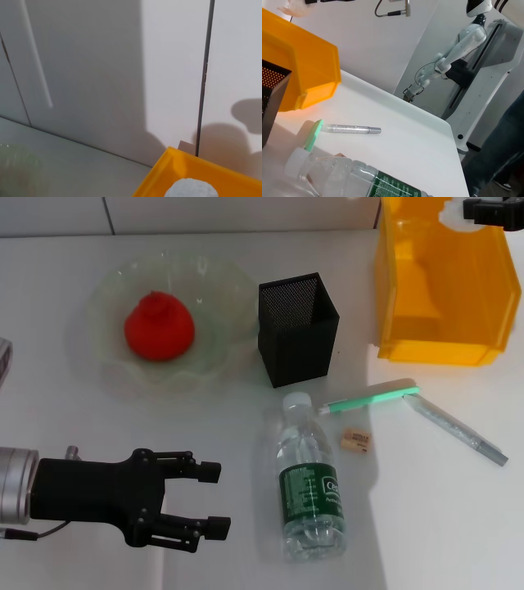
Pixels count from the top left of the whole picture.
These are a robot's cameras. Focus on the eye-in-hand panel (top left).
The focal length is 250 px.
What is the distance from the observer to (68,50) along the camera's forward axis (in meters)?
0.420

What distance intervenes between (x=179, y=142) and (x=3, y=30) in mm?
385

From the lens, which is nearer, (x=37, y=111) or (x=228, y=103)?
(x=228, y=103)

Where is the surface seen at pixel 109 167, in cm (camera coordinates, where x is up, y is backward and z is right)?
(-13.1, -48.0, -4.7)

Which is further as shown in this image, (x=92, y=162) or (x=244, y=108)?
(x=92, y=162)

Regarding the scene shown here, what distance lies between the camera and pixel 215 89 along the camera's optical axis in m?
0.332

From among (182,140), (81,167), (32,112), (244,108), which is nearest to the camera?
(244,108)

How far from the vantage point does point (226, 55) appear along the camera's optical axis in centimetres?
30.3

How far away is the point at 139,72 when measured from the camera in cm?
37.3

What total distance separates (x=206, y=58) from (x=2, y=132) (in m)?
0.499

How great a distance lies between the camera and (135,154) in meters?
0.477

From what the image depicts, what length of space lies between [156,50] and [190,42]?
1.90 inches

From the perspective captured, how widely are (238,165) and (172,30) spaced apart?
0.745ft

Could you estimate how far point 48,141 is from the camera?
1.811 ft

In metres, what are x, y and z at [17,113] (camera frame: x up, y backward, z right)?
(-0.034, -0.604, -0.281)

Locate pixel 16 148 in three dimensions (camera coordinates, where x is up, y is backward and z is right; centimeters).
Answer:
(-10.2, -51.9, -24.3)

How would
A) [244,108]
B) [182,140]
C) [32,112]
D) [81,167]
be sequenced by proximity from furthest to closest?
[32,112], [81,167], [182,140], [244,108]

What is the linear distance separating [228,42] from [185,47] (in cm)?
5.2

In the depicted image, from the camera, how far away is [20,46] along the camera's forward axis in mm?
472

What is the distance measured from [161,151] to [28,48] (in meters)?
0.309

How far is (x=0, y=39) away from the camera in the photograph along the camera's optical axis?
491mm

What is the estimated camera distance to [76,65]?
0.430 m

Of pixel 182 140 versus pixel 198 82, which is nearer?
pixel 198 82
